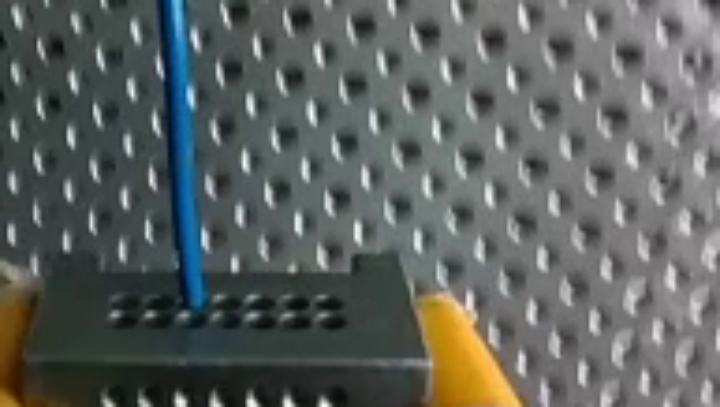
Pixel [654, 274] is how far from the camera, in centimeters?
38.0 cm
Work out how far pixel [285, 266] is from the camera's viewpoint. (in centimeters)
38.5 cm
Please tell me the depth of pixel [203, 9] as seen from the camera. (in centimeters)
35.2 cm
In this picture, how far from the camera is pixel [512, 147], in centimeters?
36.6 cm
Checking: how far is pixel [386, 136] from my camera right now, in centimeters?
36.5 cm
